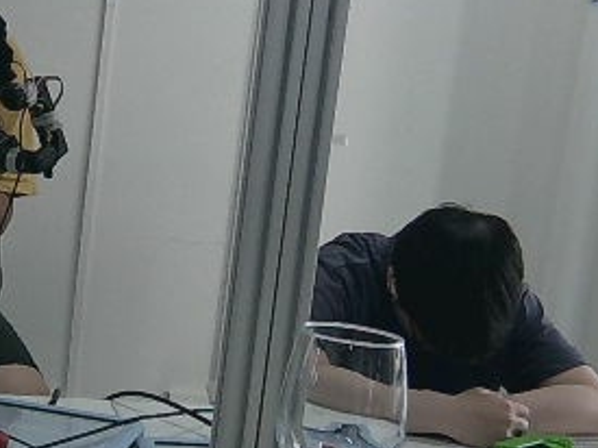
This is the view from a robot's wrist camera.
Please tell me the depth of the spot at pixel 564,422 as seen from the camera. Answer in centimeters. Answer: 161.1
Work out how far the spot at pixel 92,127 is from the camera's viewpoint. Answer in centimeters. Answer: 262.6
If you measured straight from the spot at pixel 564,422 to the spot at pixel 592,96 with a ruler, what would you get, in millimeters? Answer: 1350
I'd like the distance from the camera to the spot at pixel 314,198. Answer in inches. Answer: 31.0
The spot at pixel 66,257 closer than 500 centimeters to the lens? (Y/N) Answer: Y
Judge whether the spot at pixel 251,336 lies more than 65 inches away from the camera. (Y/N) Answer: N
